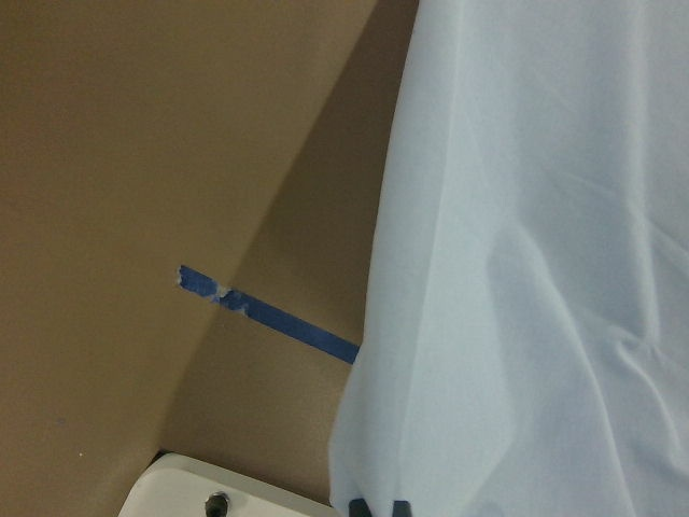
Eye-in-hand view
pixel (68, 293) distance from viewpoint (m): 0.229
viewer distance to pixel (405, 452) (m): 0.220
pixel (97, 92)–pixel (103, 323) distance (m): 0.104
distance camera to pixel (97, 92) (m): 0.217
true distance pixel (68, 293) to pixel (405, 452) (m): 0.168
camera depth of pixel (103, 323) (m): 0.233
